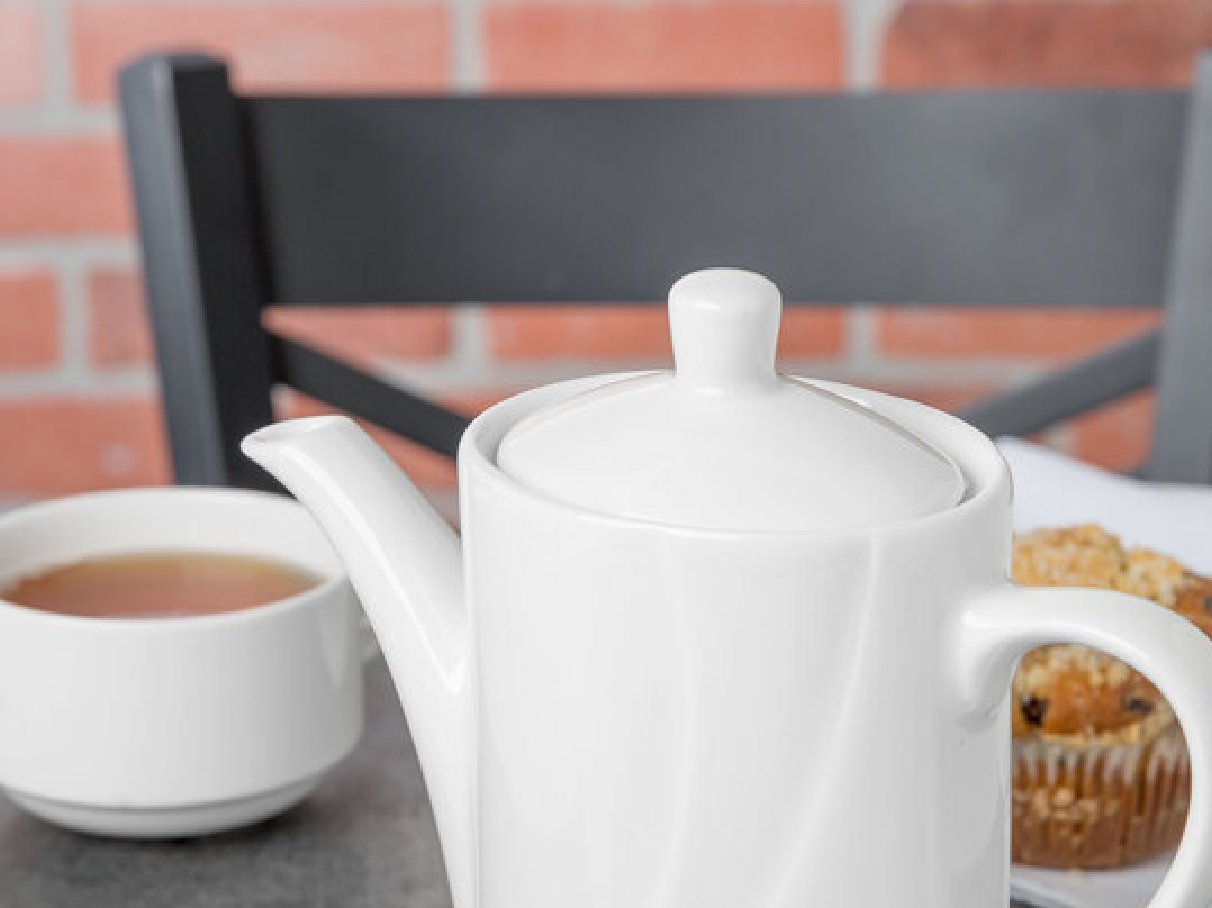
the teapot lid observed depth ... 597 millimetres
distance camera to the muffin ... 773 millimetres
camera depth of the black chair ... 1083 millimetres
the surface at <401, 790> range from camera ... 833 millimetres
